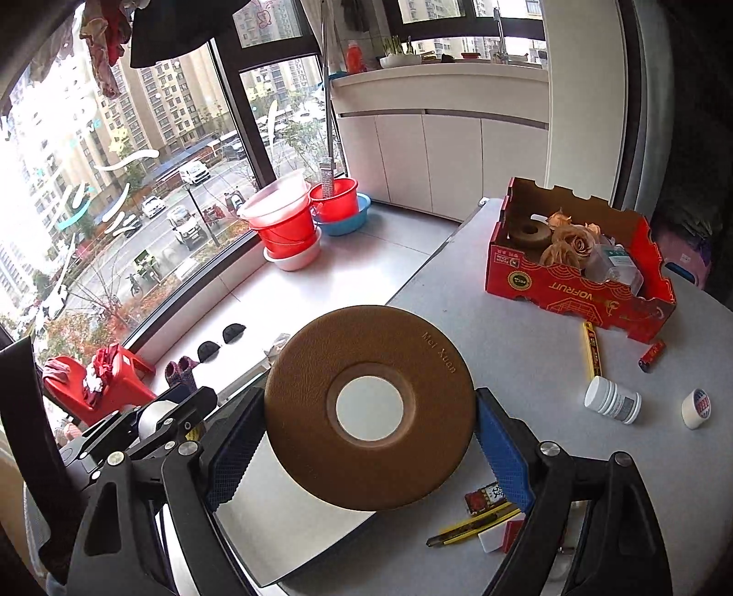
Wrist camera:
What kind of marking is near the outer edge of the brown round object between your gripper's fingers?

Small lettering

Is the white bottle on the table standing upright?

No, the white bottle is lying on its side.

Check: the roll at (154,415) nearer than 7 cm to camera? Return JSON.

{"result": false}

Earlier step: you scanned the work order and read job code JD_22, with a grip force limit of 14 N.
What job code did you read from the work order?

JD_22

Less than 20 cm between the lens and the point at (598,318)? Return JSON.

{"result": false}

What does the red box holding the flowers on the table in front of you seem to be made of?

Cardboard

